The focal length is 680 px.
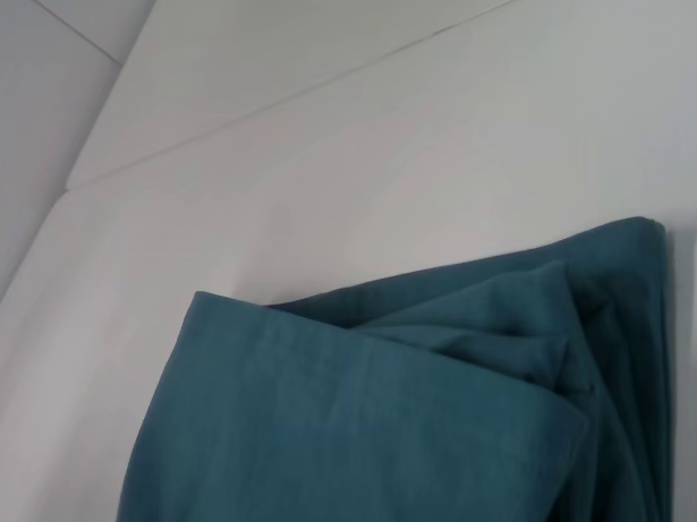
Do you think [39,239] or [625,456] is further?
[39,239]

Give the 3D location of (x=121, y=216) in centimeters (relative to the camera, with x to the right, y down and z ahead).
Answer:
(-21.9, -4.3, 66.6)

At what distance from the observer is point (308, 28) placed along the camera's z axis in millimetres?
571

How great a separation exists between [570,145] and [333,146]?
0.595ft

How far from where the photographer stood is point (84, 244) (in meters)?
0.71

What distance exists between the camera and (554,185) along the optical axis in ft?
0.99

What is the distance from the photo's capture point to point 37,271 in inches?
30.23

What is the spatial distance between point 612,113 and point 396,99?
0.16 metres

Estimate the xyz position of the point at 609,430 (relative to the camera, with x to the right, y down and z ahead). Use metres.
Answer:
(0.081, 0.053, 0.215)

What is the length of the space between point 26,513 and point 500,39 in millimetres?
454

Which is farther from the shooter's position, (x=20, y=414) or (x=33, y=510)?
(x=20, y=414)

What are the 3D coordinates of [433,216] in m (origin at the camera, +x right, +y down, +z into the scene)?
(0.043, -0.022, 0.347)

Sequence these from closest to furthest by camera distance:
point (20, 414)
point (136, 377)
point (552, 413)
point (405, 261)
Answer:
point (552, 413) → point (405, 261) → point (136, 377) → point (20, 414)

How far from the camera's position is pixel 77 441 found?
0.50 metres

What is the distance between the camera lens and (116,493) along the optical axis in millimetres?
425

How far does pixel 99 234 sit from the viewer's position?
2.252 ft

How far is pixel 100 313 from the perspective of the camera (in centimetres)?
58.8

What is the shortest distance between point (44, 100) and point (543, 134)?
0.73m

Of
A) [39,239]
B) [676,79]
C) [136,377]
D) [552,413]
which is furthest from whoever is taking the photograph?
[39,239]

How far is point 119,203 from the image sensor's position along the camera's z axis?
0.69 meters

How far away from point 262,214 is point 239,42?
10.75 inches

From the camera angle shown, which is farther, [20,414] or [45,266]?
[45,266]

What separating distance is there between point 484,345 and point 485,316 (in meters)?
0.03
